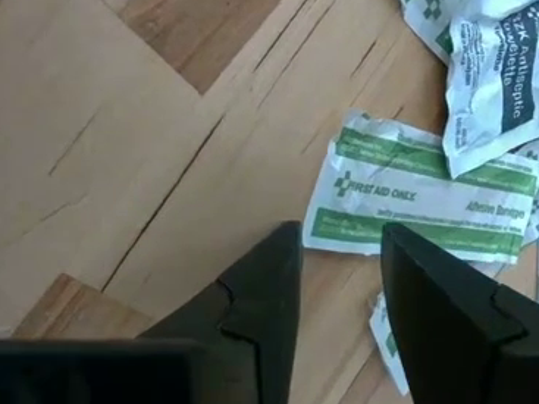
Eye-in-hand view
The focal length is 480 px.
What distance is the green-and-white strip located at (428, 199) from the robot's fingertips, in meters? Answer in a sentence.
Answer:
The straight-line distance between the gripper tips and the green-and-white strip located at (428, 199) is 0.040 m.
